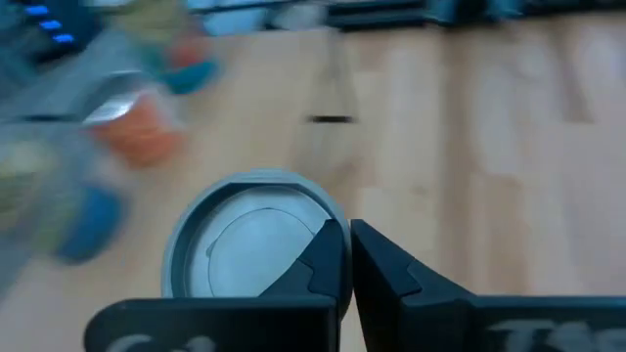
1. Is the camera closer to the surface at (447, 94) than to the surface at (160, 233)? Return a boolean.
False
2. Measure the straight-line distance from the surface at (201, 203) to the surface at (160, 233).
About 153 mm
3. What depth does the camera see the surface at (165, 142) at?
About 282 mm
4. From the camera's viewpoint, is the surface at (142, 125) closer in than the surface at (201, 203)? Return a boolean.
False
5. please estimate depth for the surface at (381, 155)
About 410 mm
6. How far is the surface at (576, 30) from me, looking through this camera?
About 449 mm
